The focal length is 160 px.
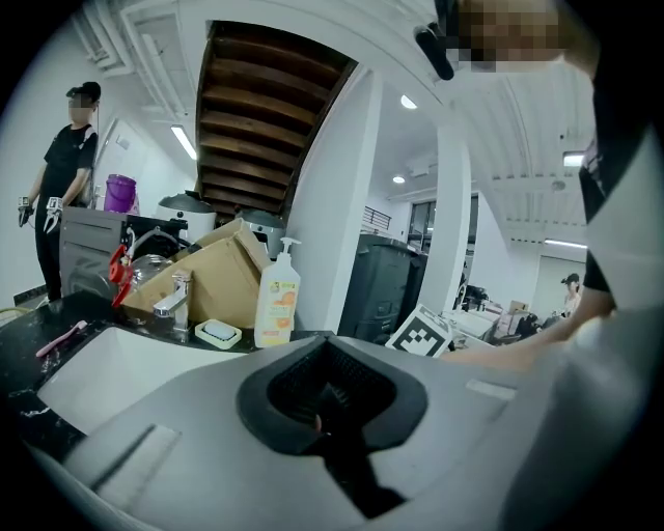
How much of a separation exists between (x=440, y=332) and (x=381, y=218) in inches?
227.56

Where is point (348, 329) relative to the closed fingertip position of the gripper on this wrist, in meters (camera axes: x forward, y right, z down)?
(0.919, 0.121, 0.397)

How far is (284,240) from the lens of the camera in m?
0.403

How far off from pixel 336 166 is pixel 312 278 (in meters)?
0.848

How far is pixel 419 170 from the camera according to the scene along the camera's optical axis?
4.220 m

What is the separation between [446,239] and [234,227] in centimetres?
146.8

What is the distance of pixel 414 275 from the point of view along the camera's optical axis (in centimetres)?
139.7

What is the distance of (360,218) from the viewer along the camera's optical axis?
32.70 inches

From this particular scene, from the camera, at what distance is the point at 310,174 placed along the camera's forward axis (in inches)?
67.03

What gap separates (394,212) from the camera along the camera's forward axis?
5796 millimetres

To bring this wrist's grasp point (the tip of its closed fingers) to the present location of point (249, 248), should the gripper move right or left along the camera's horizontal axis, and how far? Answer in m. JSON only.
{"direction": "left", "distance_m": 0.218}

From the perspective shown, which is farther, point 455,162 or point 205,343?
point 455,162

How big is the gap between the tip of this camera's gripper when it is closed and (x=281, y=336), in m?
0.356

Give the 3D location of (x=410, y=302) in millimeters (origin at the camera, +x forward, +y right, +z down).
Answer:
(1369, 769, 362)

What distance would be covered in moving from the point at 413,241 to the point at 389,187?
221.6 centimetres

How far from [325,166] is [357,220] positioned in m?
0.813

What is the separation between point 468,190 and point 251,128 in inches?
83.05

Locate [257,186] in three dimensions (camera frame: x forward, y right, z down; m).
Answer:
(1.921, -0.985, -1.080)

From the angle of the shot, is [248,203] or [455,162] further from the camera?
[248,203]

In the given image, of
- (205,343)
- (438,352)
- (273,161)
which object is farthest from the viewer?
(273,161)

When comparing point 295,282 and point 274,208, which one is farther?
point 274,208

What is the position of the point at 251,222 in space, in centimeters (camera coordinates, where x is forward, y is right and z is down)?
(129.0, -69.3, -37.4)

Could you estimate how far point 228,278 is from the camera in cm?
39.5

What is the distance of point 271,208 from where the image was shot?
7.370 feet

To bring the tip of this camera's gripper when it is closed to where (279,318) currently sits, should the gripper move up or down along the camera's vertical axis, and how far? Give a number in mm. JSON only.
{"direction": "down", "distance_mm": 92}

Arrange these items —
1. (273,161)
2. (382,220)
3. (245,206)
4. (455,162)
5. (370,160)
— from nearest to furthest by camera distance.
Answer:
(370,160)
(455,162)
(273,161)
(245,206)
(382,220)

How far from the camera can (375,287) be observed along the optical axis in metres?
1.017
